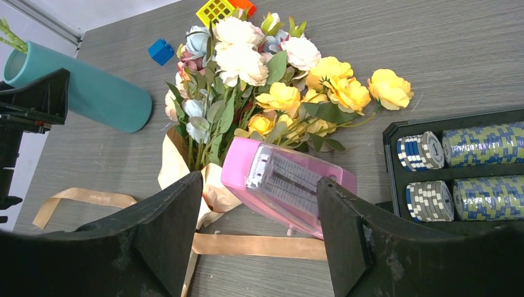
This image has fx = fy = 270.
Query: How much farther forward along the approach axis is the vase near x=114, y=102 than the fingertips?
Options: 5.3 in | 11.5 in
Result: 11.5 in
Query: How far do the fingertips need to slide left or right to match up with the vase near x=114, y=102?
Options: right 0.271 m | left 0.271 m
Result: left 0.271 m
